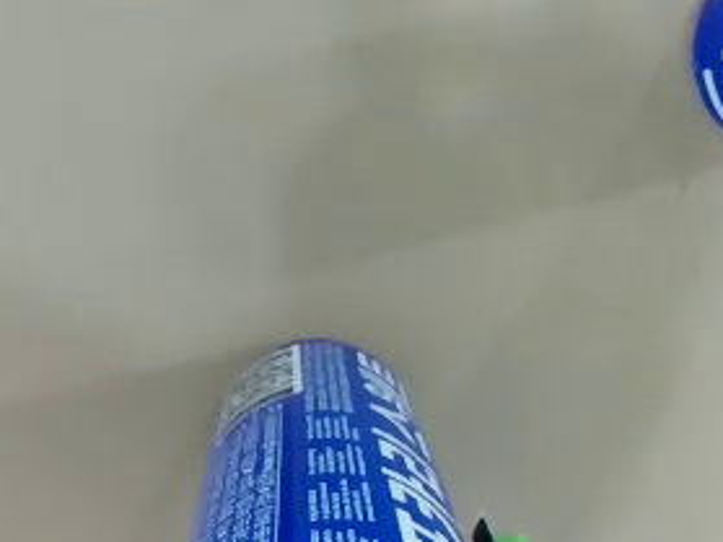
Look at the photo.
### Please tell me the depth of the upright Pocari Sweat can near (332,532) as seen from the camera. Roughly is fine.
12cm

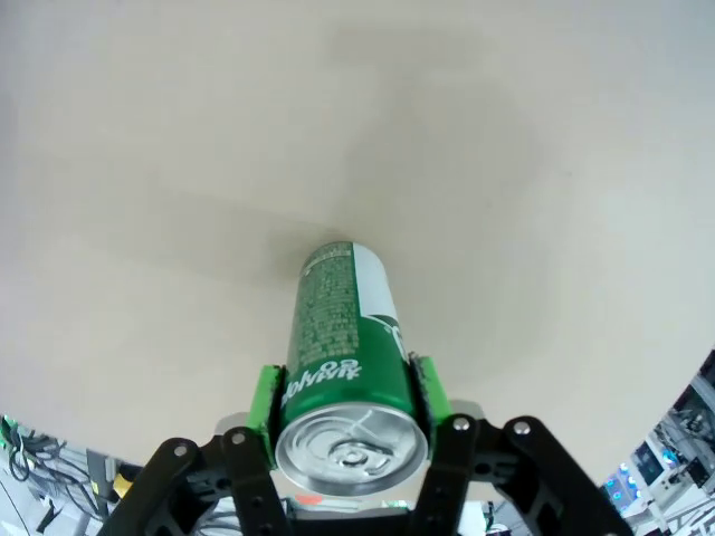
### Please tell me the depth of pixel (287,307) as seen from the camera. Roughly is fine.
27cm

